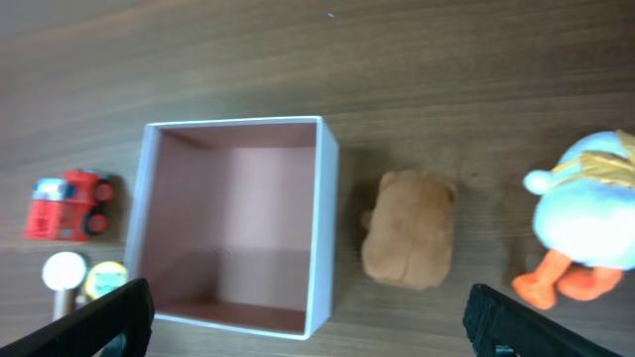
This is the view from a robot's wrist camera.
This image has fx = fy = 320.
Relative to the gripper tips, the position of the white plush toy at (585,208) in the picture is higher.
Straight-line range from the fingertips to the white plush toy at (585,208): 0.265 m.
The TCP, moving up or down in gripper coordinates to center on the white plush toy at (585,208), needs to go 0.056 m down.
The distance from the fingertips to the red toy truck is 0.433 m.
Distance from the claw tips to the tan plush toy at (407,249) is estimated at 0.193 m.
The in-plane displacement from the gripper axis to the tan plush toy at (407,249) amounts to 0.077 m right and 0.096 m down.
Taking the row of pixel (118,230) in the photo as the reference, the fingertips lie below it.
